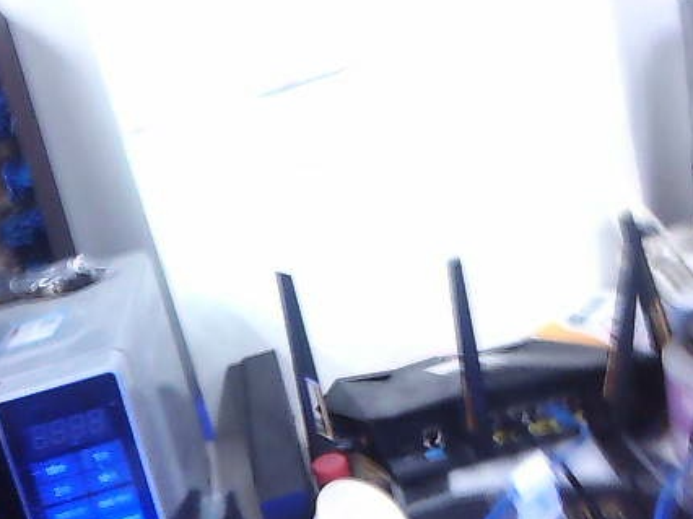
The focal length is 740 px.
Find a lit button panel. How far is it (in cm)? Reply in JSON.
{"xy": [83, 500], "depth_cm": 45.7}
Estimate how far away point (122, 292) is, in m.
0.608
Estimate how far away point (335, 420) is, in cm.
68.5
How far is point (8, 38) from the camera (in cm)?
92.2
